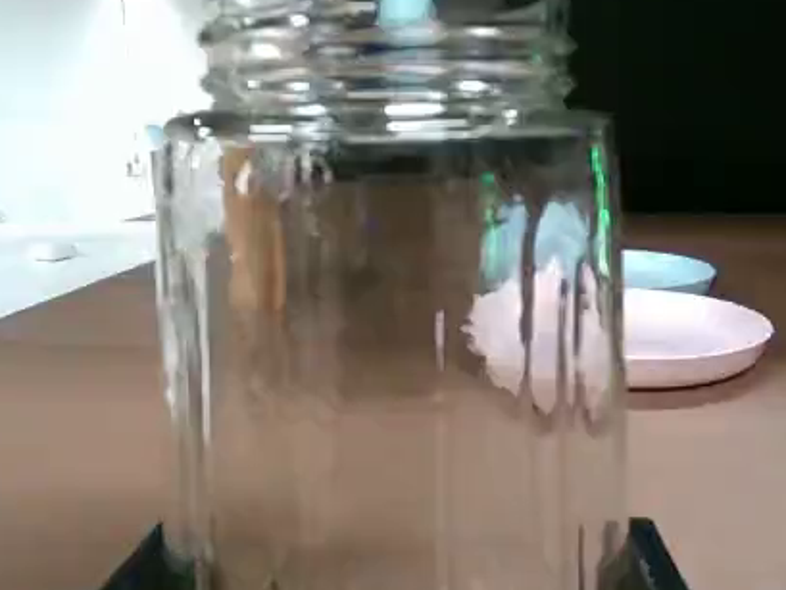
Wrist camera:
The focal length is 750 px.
Query: How far are the gripper fingertips from the jar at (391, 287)?
Result: ~7.3 cm
Query: What's the remaining forward stroke to the white plate at (681, 337)?
Result: ~34.2 cm
Query: How far left or right of the fingertips is the white plate at (681, 337)?
Result: 15.5 cm right
